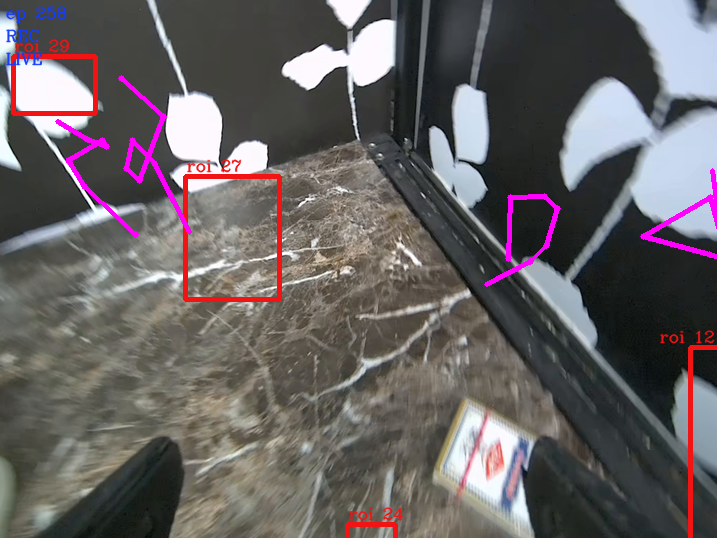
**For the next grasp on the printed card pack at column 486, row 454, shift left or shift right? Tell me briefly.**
Right, that's it.

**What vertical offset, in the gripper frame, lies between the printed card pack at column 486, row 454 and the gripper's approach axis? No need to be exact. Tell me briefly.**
Should be 14 cm down.

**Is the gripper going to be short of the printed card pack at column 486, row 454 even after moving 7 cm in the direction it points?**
Yes

